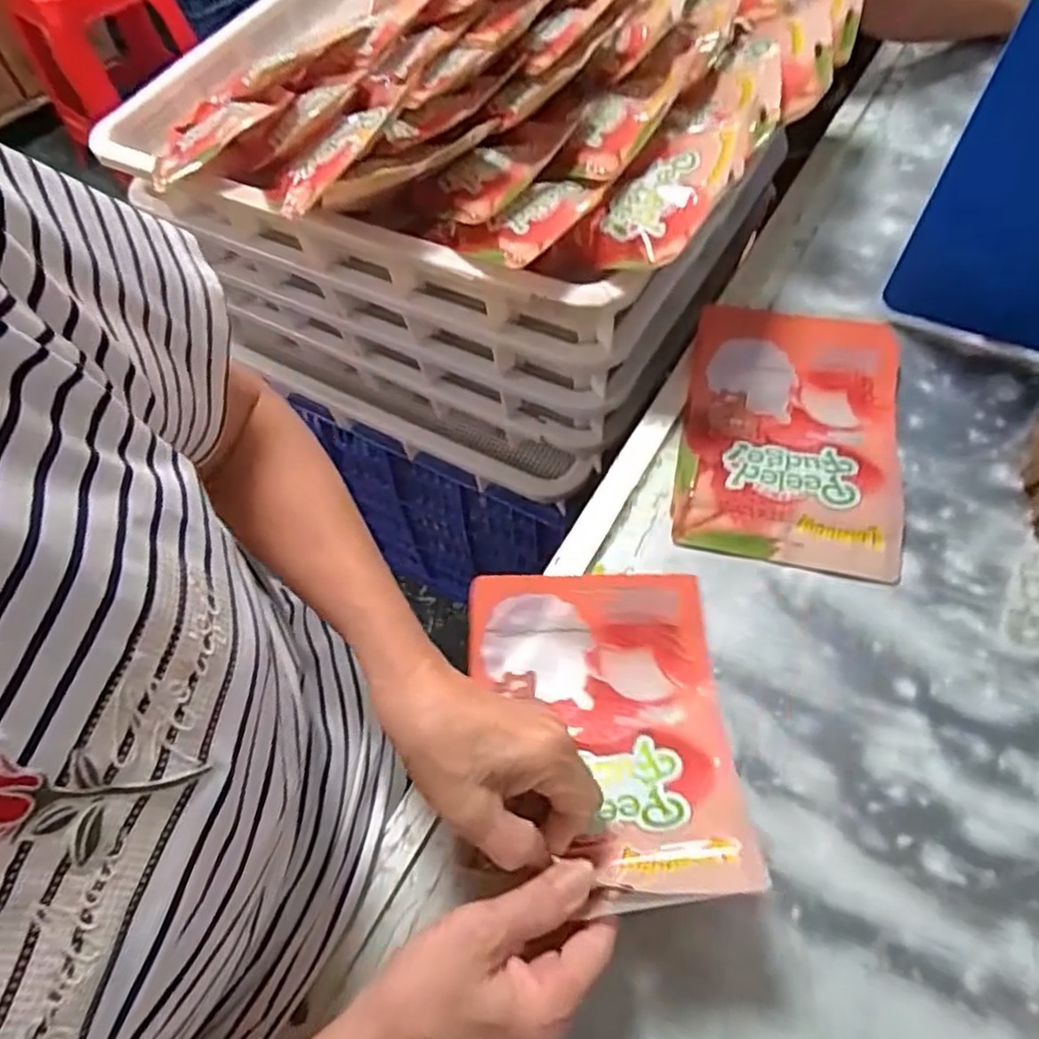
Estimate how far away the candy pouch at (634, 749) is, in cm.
38.9
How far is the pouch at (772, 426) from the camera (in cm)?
51.5
